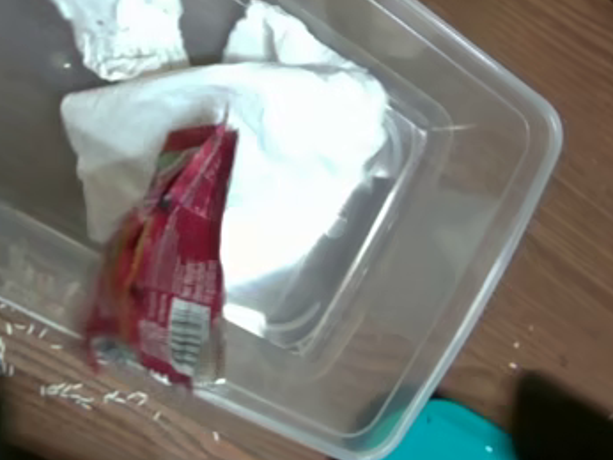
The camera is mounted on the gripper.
> Quick one: lateral offset from the jaws to the red wrapper? Roughly is fine.
33 millimetres to the left
> Still short of the red wrapper after the jaws advance 200 millimetres straight ahead? Yes or no?
no
